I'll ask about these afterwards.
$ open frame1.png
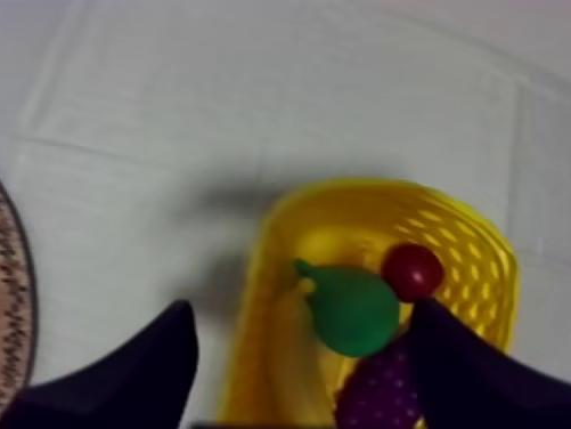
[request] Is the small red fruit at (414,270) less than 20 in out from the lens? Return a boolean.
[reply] True
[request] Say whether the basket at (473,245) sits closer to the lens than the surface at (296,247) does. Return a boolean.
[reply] True
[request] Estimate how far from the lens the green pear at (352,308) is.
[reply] Approximately 11.8 in
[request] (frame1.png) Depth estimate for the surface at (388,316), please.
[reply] Approximately 11.7 in
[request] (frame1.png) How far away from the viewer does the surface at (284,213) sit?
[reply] Approximately 10.3 in
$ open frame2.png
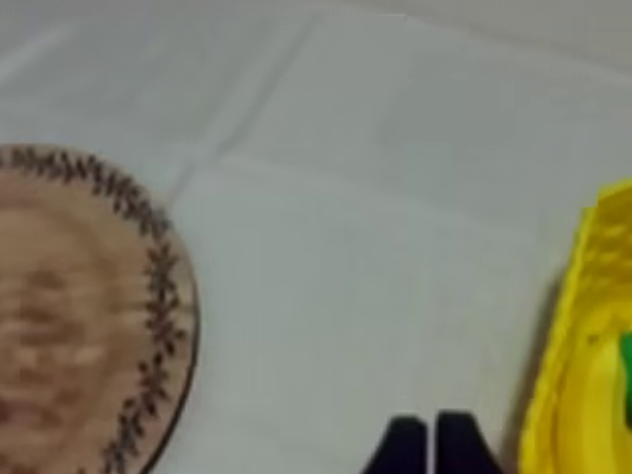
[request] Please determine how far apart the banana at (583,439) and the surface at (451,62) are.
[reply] Approximately 13.1 in
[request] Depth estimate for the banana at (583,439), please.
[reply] Approximately 13.3 in
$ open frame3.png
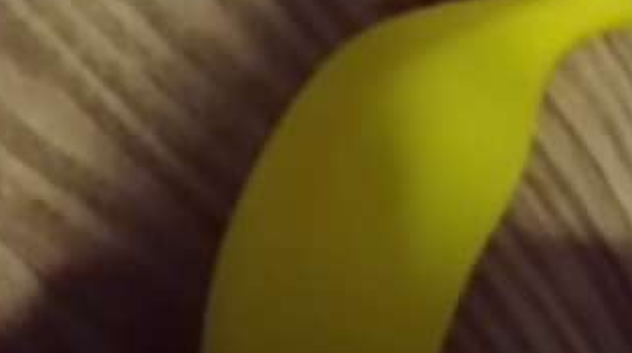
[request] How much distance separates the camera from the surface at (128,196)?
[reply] Approximately 4.7 in
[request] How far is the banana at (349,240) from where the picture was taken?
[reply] Approximately 3.7 in
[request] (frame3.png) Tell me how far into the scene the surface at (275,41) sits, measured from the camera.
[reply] Approximately 4.5 in
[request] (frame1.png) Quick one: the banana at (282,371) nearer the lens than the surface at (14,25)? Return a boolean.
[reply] True
